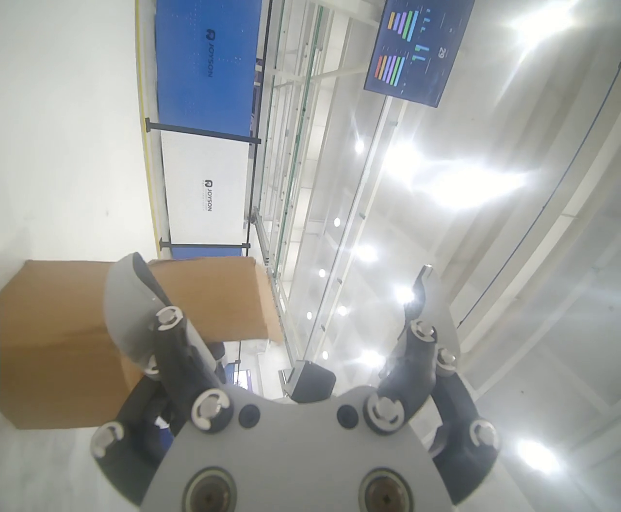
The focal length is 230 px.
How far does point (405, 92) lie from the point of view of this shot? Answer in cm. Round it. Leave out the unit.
267

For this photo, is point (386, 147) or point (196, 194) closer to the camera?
point (196, 194)

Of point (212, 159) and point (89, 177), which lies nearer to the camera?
point (89, 177)

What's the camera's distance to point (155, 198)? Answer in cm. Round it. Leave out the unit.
278

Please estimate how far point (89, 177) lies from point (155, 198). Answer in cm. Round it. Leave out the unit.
304

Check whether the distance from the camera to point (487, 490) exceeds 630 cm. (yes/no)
No

